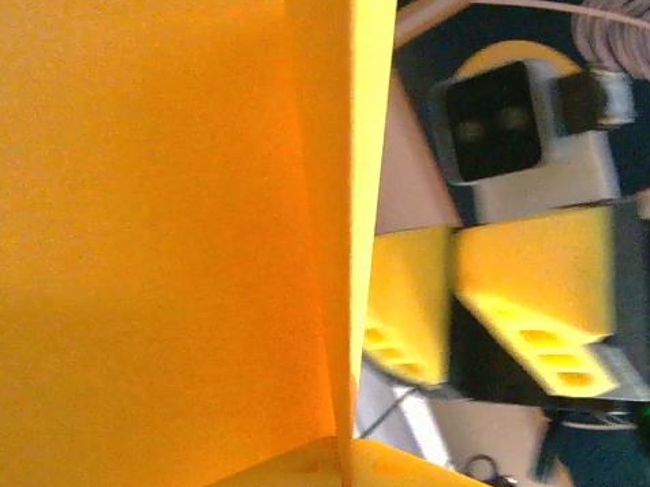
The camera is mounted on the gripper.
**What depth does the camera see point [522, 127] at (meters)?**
Roughly 0.202 m.

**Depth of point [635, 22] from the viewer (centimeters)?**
Roughly 63.3 cm.

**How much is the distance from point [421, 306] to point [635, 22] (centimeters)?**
Roughly 63.3 cm.

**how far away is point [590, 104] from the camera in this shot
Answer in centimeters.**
Roughly 19.3 cm.

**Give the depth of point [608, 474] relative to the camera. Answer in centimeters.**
Roughly 64.0 cm.

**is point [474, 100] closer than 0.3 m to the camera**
Yes.

